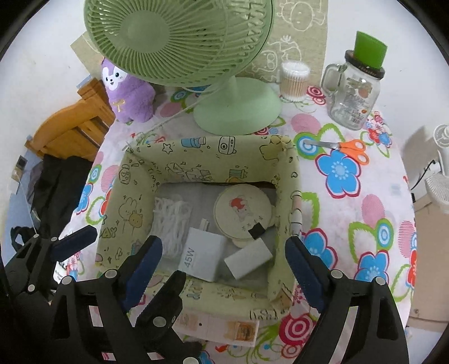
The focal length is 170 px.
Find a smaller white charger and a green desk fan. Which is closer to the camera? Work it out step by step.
Smaller white charger: at (254, 254), depth ~ 16.7 cm
Green desk fan: at (190, 48), depth ~ 11.3 cm
Compare the depths: 11.3 < 16.7
Closer: green desk fan
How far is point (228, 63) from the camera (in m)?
0.145
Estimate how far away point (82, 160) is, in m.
0.678
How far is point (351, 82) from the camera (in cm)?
17.2
